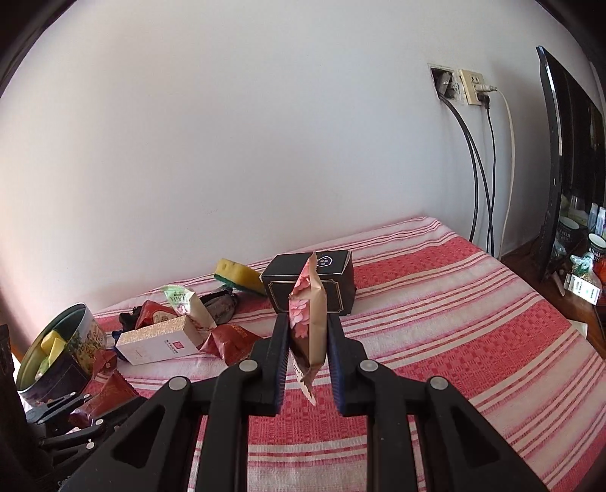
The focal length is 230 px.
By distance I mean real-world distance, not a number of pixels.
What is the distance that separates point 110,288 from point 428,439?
58.8 cm

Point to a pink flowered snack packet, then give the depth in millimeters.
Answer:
(309, 318), 109 millimeters

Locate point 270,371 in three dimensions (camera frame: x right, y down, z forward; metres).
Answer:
(-0.013, 0.041, 0.078)

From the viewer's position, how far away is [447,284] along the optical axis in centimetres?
23.7

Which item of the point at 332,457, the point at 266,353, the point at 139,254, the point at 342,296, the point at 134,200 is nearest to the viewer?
the point at 266,353

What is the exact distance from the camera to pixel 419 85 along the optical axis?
0.31 meters

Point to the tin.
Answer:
[61,348]

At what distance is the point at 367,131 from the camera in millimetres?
344

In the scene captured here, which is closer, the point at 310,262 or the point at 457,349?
the point at 310,262

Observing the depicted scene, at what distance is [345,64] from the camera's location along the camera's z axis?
0.28 m

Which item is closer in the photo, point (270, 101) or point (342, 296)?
point (342, 296)

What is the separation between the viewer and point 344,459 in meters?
0.11

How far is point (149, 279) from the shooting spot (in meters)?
0.40

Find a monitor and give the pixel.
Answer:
[561,159]

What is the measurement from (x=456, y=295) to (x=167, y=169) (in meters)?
0.45

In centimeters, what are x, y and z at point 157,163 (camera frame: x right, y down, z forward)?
(-24.9, -16.3, 30.8)

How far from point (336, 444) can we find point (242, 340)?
12.7cm

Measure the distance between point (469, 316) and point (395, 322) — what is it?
0.08 metres

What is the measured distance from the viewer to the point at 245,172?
34.7cm

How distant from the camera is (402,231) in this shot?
1.246ft
